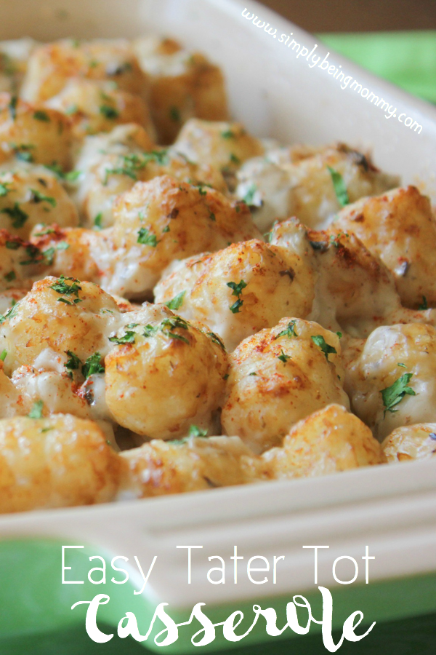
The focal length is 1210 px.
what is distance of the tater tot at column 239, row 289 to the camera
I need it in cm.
It's 20.9 cm away.
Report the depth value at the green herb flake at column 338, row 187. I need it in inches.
About 10.0 in.
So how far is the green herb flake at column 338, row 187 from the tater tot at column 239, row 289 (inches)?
Roughly 2.2 in in a straight line.
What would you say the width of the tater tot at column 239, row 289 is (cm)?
Around 1.8 cm across.
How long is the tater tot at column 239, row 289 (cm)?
Approximately 2.8 cm.
